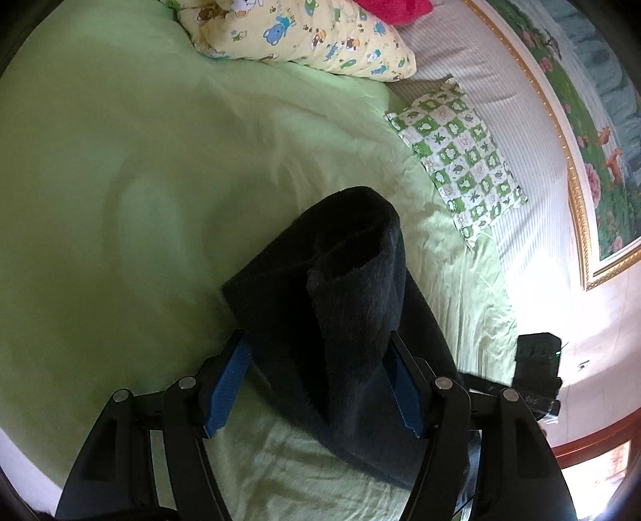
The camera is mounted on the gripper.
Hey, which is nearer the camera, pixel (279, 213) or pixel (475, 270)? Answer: Should be pixel (279, 213).
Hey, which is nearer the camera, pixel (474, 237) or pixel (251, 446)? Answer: Should be pixel (251, 446).
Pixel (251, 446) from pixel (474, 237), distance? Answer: Approximately 58.9 centimeters.
